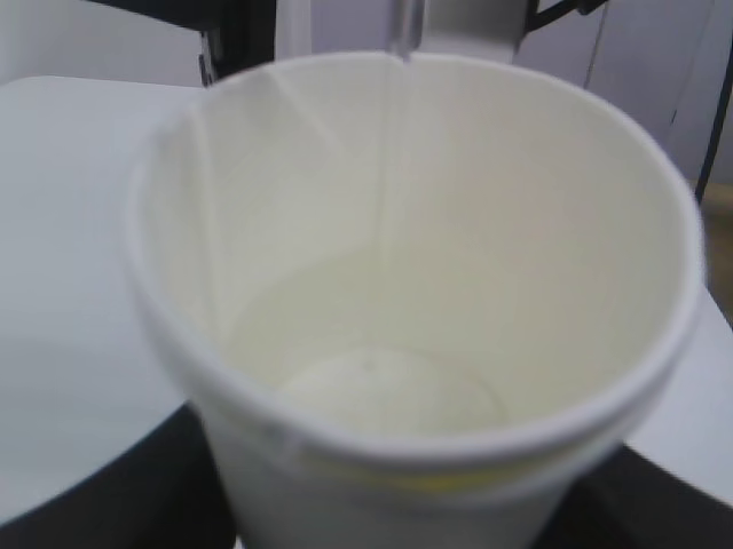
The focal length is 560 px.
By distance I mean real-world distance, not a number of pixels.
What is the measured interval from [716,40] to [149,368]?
87.6cm

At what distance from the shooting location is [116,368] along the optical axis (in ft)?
0.78

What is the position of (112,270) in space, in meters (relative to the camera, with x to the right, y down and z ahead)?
(-0.131, 0.008, 0.292)

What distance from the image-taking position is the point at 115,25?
0.52 meters

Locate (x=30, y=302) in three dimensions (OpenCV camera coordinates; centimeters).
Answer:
(-15.9, 2.2, 26.9)

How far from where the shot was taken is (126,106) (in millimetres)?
485

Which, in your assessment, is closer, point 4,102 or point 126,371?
point 126,371

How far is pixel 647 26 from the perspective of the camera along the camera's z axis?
2.553ft

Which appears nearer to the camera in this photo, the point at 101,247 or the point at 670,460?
the point at 670,460

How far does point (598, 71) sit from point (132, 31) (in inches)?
24.48

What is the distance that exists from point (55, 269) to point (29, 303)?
0.090ft

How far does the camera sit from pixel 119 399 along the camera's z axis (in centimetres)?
22.3

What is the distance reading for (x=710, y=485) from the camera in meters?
0.20

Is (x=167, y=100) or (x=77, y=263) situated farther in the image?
(x=167, y=100)

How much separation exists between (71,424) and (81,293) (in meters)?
0.08

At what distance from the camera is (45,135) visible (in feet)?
1.40

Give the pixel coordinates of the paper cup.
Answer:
[481, 229]

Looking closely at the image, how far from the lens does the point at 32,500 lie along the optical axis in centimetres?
18.7
